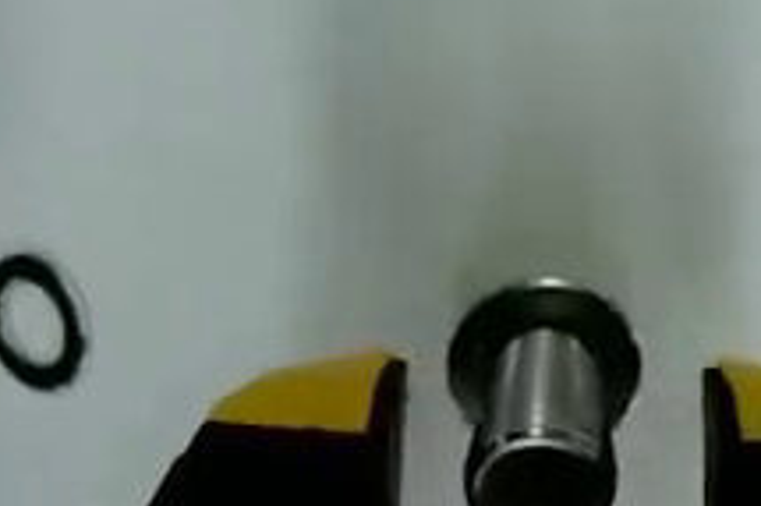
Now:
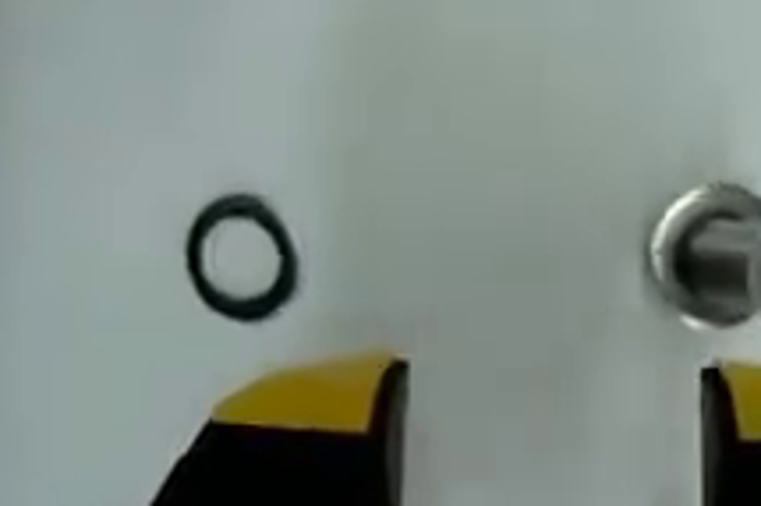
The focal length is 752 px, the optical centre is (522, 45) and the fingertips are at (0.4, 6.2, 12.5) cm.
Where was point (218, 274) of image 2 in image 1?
[16, 339]
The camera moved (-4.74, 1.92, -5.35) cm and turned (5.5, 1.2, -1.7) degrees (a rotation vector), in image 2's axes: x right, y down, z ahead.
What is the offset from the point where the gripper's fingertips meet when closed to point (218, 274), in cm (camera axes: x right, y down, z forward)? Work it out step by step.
Same point in image 1: (16, 339)
Lens distortion: too large to triangulate
Estimated depth: about 19.2 cm
Right of the camera: about -8.5 cm
Down from the camera: about 6.4 cm
From the fingertips = (right, down, depth) - fingertips = (-8.5, 6.4, 19.2) - (0.4, 6.2, 12.5) = (-8.9, 0.2, 6.7) cm
Between the fingers? no
